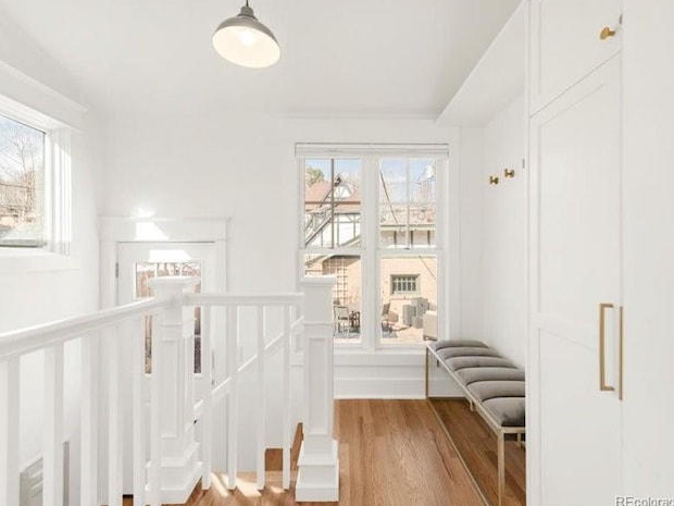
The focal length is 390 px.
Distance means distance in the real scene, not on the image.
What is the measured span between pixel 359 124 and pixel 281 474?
264 cm

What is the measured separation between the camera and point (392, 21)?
2439 millimetres

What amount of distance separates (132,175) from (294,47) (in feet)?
5.80

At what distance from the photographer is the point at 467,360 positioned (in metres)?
2.61

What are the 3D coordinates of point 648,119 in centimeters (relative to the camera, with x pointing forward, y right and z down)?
(83, 68, -29)

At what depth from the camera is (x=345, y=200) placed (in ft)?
11.3

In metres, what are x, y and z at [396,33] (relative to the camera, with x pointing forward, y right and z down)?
(2.53, 0.39, -1.45)

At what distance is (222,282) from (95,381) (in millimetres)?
2057

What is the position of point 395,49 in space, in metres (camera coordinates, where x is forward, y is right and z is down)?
(2.66, 0.40, -1.41)

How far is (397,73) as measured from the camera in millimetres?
2859

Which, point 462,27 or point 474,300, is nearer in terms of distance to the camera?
point 462,27

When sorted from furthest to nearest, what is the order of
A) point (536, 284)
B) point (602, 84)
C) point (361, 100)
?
1. point (361, 100)
2. point (536, 284)
3. point (602, 84)

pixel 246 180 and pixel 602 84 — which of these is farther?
pixel 246 180

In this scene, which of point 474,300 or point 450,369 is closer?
point 450,369

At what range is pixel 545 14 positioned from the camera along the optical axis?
4.98 feet

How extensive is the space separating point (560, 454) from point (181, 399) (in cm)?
157

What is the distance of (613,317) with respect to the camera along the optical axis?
111 centimetres

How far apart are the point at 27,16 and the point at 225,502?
3.07m

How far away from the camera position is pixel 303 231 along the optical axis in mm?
3417

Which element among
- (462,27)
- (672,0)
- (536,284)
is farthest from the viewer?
(462,27)

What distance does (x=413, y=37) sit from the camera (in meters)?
2.56

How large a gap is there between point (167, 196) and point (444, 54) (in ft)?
8.10

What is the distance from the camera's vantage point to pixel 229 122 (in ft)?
10.9
